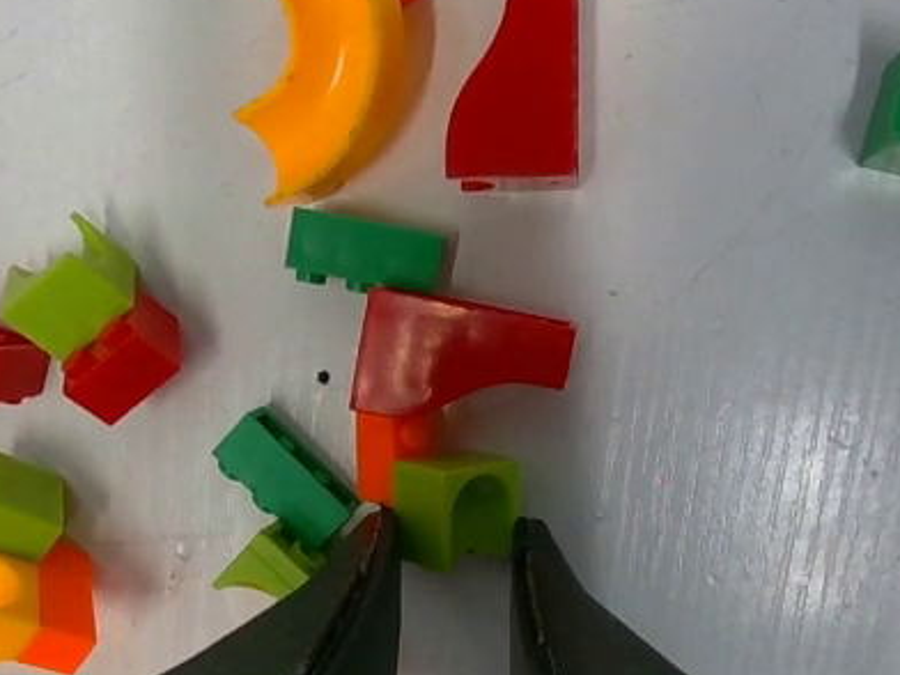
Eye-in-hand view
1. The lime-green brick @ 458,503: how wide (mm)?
19
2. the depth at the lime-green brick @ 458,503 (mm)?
142
